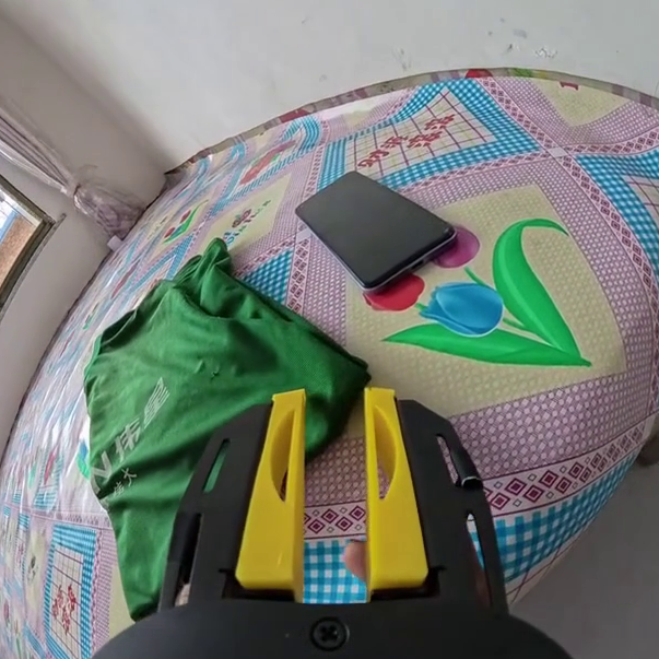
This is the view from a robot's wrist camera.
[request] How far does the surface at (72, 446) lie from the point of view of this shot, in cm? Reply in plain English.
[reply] The distance between the lens and the surface at (72, 446) is 43.9cm.
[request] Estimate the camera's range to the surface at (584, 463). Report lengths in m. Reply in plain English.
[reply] Measured from the camera, the surface at (584, 463) is 0.128m away.
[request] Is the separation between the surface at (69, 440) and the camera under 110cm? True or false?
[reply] True
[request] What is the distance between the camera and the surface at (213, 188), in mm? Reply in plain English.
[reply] From the viewpoint of this photo, the surface at (213, 188) is 788mm away.
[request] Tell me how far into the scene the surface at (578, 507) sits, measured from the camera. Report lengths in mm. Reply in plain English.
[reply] In this image, the depth of the surface at (578, 507) is roughly 125mm.
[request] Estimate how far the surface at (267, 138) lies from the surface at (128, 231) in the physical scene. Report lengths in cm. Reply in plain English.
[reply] Straight-line distance, the surface at (128, 231) to the surface at (267, 138): 123.9cm.
